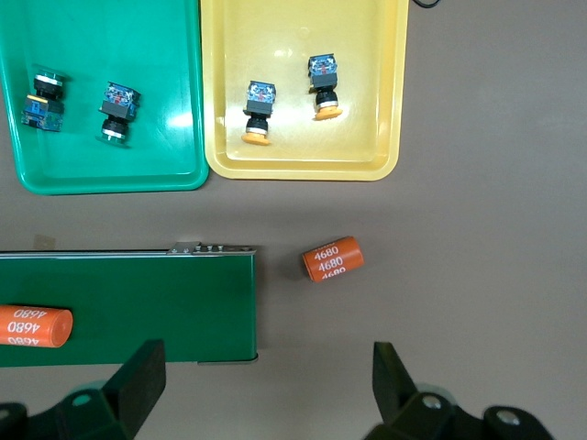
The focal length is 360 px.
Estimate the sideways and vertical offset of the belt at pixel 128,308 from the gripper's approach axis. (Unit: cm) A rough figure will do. To center the belt at pixel 128,308 on the tool axis, the gripper moves 21 cm to the left and 9 cm down.
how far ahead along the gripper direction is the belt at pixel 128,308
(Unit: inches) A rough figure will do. Depth-wise, along the approach, the belt at pixel 128,308 lies in front of the fingers by 12 in.
